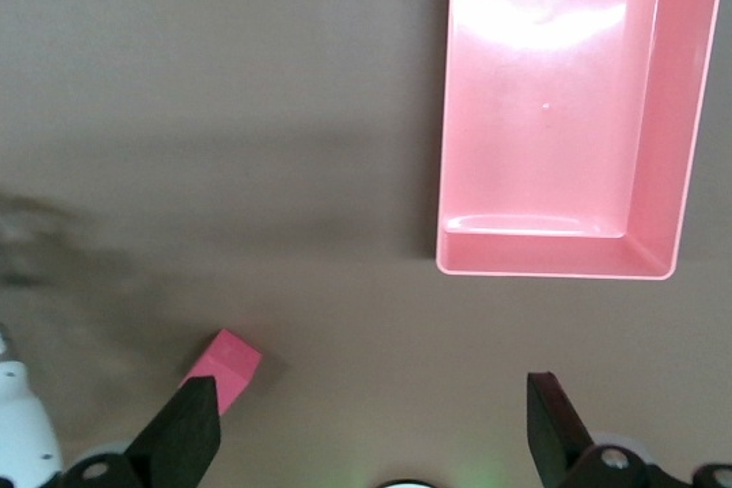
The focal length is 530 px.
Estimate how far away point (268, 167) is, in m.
0.605
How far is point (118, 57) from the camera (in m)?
0.574
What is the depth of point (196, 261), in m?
0.635
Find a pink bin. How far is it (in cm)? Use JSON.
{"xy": [581, 38], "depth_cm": 56.9}
